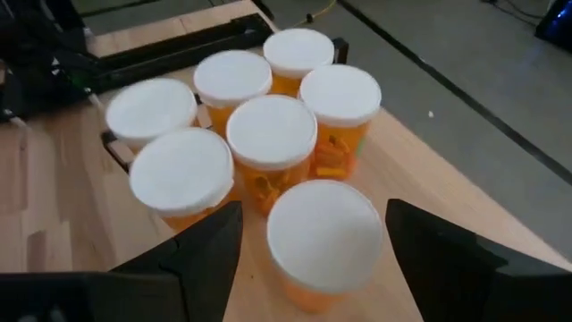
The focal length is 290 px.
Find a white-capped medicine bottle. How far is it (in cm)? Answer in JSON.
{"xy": [323, 241], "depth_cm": 10.9}
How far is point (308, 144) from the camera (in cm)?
13.8
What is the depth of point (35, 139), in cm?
41.3
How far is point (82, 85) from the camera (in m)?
0.445
